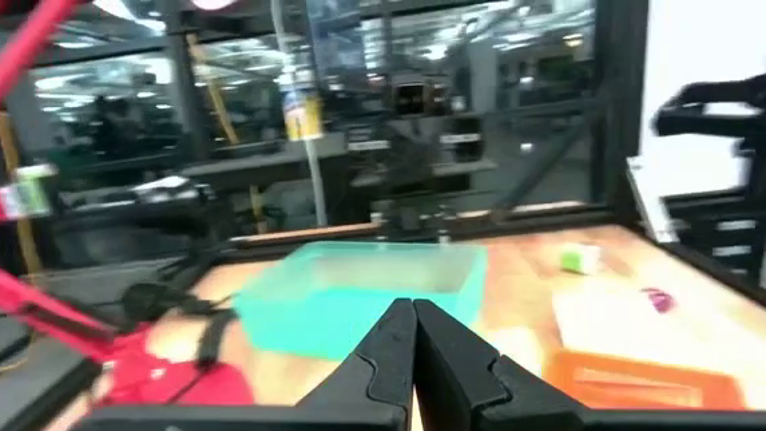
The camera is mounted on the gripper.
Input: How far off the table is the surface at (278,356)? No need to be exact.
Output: Measured up from the table, the surface at (278,356) is at 0 inches.
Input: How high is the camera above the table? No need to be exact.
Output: The lens's height over the table is 10 inches.
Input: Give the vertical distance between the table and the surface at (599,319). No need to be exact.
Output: Measured up from the table, the surface at (599,319) is at 1 inch.
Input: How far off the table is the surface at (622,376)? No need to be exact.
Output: Measured up from the table, the surface at (622,376) is at 2 inches.
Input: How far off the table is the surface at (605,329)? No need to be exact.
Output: Measured up from the table, the surface at (605,329) is at 1 inch.
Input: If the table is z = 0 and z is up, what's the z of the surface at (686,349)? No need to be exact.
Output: The surface at (686,349) is 0 inches above the table.
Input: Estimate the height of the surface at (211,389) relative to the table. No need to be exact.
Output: Measured up from the table, the surface at (211,389) is at 1 inch.
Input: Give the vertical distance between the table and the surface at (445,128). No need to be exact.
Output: Relative to the table, the height of the surface at (445,128) is 8 inches.
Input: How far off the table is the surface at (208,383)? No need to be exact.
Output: The surface at (208,383) is 1 inch above the table.
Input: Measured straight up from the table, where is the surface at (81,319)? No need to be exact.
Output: The surface at (81,319) is 5 inches above the table.
